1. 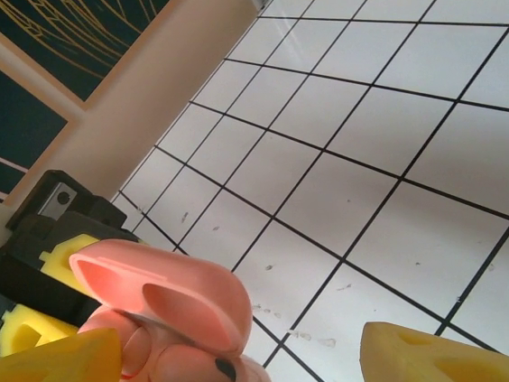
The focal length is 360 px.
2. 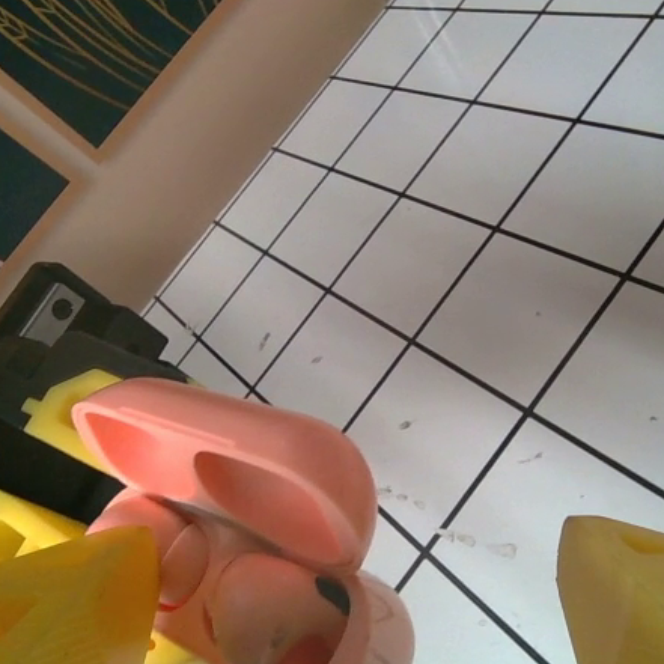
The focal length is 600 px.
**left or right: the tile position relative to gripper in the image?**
right

